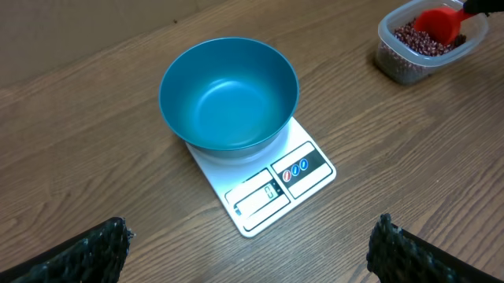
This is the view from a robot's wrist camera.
Input: How far ahead of your fingertips is the round blue button at <303, 163>, counting only the way the gripper faces? I need it in inches. Leave out the unit.
Output: 9.1
Input: Say whether the arm needs to shift left or right to align with the white scale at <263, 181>.
Output: right
Input: How far left/right must the TCP travel to sit in line with the round blue button at <303, 163>? I need it in inches.
Output: right 2.7
Input: Find the left/right offset of the blue bowl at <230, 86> relative to the tips of the gripper. I need it in inches.
Output: left 1.3
Input: Tell me the along-axis distance from the gripper's tips to the white scale. I need it in inches. Leave out the unit.
Output: 8.2
Input: Still short of the blue bowl after the jaws advance 6 in straight ahead?
Output: Yes.
